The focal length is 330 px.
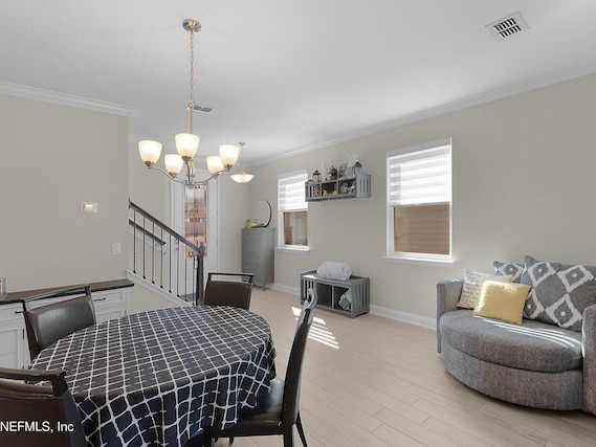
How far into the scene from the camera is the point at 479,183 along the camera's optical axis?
3.76 metres

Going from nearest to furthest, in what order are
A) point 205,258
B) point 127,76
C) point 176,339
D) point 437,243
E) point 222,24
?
1. point 176,339
2. point 222,24
3. point 127,76
4. point 437,243
5. point 205,258

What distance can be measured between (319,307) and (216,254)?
276 cm

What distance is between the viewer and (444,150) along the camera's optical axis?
409cm

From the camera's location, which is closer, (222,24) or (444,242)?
(222,24)

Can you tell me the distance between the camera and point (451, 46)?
2.58m

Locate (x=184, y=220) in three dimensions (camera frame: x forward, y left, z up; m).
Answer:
(6.52, 2.24, 0.06)

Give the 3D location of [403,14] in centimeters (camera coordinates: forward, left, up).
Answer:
(218, -69, 137)

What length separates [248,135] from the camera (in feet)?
16.6

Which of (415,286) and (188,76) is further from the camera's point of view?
(415,286)

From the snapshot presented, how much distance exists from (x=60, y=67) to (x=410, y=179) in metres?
3.95

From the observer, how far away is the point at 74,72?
2.90m

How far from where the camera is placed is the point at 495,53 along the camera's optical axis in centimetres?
271

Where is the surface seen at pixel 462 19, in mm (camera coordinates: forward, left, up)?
(2243, -1103, 1372)

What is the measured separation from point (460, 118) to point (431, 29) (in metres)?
1.82

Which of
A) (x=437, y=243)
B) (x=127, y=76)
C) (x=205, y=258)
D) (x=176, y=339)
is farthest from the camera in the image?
(x=205, y=258)

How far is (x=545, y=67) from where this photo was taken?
118 inches

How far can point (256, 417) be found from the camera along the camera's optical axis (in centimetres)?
162

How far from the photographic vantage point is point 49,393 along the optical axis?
1.04 meters

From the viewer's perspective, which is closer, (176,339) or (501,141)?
(176,339)

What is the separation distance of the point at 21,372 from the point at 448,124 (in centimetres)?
433

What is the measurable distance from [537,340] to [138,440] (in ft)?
8.66

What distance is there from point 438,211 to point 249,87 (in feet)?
8.94
